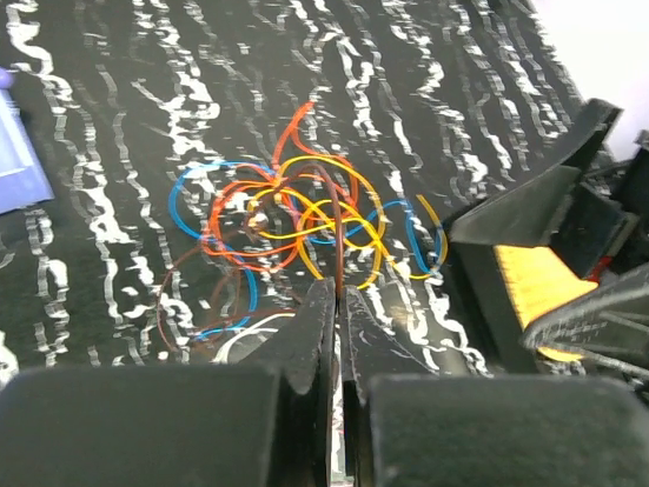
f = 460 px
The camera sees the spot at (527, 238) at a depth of 0.30 meters.
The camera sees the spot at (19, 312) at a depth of 0.41 meters.
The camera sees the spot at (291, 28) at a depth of 0.58 meters.
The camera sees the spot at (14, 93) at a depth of 0.46 meters.
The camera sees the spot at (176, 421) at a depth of 0.04 meters.
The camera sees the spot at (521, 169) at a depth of 0.63 meters.
